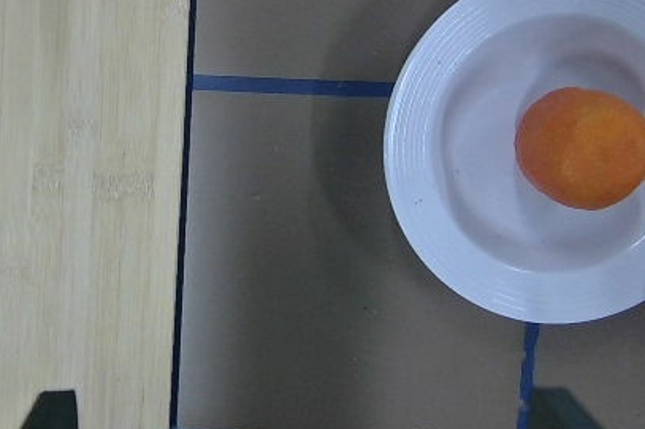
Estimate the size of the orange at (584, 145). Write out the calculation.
Physical span: about 6.8 cm
Edges: (558, 199), (611, 93)
Span in pixels = sqrt((611 - 558)^2 + (199 - 93)^2) = 119 px
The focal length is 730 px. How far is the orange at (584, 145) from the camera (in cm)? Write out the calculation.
Depth = focal length * physical span / span in pixels = 730 * 6.8 / 119 = 41.7 cm
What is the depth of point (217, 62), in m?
0.473
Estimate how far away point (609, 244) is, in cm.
47.0
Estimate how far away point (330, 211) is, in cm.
48.4
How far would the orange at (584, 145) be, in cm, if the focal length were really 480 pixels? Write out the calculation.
Depth = focal length * physical span / span in pixels = 480 * 6.8 / 119 = 27.4 cm
